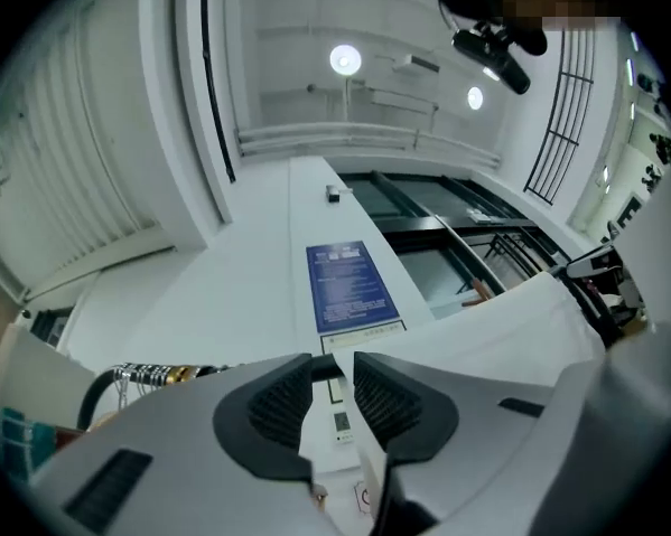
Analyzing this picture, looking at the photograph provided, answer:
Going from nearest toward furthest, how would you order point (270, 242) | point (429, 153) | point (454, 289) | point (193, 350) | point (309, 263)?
point (193, 350) < point (309, 263) < point (270, 242) < point (454, 289) < point (429, 153)

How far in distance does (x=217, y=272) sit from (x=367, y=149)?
3.35 m

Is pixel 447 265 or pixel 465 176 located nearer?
pixel 447 265

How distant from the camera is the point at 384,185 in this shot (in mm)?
2561

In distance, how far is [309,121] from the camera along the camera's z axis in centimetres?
260.1

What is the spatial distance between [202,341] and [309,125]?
3225 millimetres

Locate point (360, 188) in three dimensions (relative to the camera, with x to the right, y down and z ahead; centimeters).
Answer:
(41.9, -134.9, 270.8)

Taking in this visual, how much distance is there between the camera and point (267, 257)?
0.82 meters

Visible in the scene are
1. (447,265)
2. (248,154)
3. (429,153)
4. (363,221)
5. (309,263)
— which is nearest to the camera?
(309,263)

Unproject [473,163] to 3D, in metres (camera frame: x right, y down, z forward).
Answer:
(3.621, -2.748, 3.341)

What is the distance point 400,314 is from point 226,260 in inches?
34.73

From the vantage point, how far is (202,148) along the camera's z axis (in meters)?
0.72

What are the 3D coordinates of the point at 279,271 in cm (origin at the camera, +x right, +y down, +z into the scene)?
(-25.7, 1.5, 75.3)

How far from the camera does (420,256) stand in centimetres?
151.7

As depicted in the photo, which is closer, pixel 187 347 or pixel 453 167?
pixel 187 347

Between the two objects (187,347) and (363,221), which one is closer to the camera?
(187,347)

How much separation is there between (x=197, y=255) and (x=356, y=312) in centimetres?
96.7

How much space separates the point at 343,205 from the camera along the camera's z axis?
1201 mm

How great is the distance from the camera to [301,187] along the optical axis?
1.48 meters

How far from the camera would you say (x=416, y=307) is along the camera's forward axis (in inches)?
24.54

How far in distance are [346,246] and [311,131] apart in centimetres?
274.7

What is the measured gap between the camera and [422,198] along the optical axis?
2.56m

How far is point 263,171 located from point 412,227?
1953 millimetres
